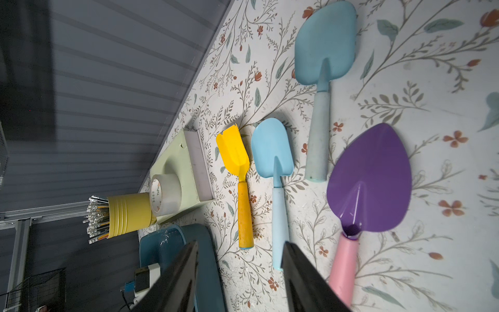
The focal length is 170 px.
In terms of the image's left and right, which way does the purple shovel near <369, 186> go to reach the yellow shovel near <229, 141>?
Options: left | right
left

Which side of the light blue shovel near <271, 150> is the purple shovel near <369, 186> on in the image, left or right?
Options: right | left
right

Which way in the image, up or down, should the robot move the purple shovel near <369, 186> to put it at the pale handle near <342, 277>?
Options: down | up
down

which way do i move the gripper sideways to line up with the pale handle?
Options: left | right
right

